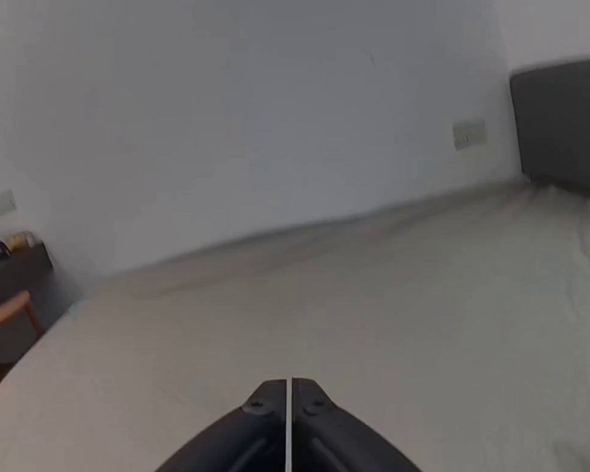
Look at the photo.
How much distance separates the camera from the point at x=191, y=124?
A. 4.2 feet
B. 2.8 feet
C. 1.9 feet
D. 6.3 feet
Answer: A
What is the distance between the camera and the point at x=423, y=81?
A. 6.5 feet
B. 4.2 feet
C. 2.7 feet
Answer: B
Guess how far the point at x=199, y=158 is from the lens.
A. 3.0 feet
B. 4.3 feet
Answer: B
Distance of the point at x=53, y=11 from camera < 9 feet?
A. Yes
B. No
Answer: A
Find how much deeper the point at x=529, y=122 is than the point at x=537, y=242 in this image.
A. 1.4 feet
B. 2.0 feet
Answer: A
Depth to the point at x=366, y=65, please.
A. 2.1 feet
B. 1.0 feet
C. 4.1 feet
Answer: C
